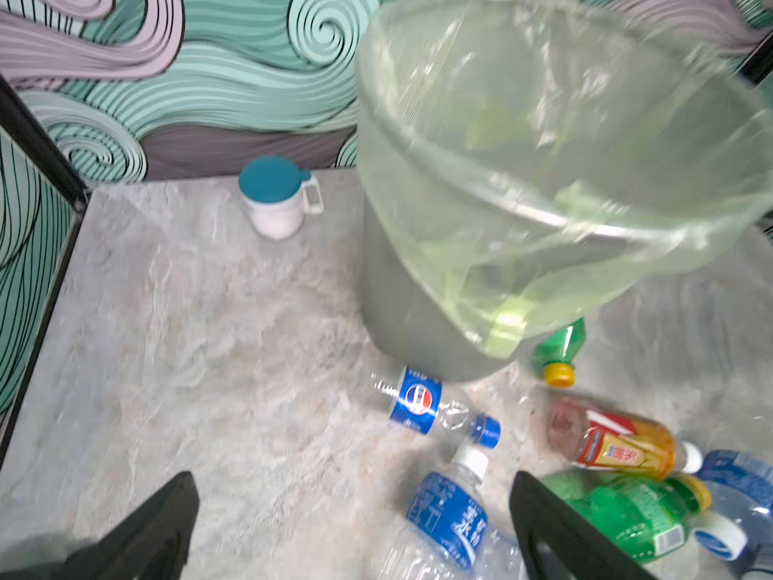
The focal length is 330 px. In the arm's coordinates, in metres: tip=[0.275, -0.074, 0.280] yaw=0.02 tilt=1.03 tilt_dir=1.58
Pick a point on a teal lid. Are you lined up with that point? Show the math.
Teal lid: pixel (271, 178)
Going straight down, the gripper lands at: (341, 508)
Gap right in the image: about -0.102 m
Gap up in the image: about 0.363 m
Image right, in the arm's axes = (cos(yaw), sin(yaw)) = (cos(0.02), sin(0.02)) = (1.000, 0.020)
Image up, in the arm's axes = (-sin(yaw), cos(yaw)) = (-0.020, 1.000)
Move = gap right * image right + gap up * image up = -0.102 * (1.000, 0.020) + 0.363 * (-0.020, 1.000) = (-0.109, 0.361) m
Target = tip + move = (0.275, -0.074) + (-0.109, 0.361) = (0.166, 0.287) m
Distance to move = sqrt((-0.109)^2 + 0.361^2) = 0.377 m
Lined up (within 0.02 m)? 0.377 >= 0.02, so no
